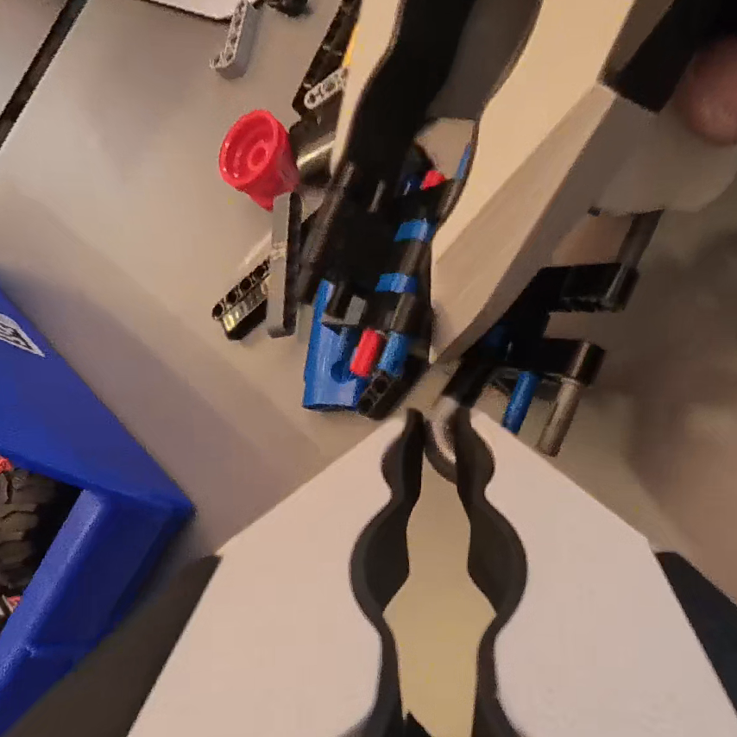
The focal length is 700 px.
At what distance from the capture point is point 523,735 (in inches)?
2.47

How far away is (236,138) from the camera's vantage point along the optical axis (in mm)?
300

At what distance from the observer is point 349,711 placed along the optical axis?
0.222 feet

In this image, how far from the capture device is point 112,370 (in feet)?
1.094

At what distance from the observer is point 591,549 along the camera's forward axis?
89 mm

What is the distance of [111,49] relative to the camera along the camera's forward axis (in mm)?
413

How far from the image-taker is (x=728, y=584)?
15.8 cm

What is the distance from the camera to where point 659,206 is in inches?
5.73

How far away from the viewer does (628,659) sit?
71 millimetres
